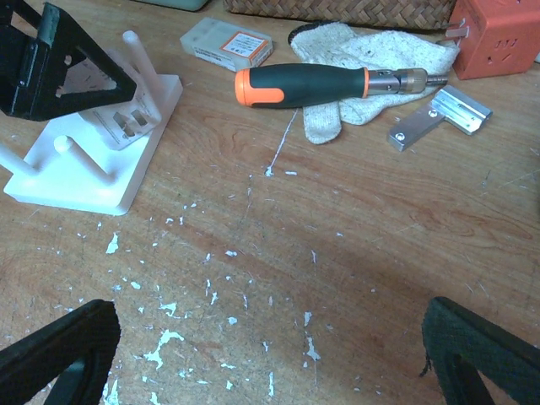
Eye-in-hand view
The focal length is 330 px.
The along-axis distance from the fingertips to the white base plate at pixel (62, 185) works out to 0.19 m.
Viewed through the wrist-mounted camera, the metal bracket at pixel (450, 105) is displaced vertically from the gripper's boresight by 0.02 m up.
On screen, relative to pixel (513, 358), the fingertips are higher.
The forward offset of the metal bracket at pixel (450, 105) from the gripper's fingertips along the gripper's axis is 0.22 m.
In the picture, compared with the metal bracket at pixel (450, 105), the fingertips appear lower.
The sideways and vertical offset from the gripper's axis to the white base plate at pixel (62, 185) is 0.18 m left and 0.04 m down.
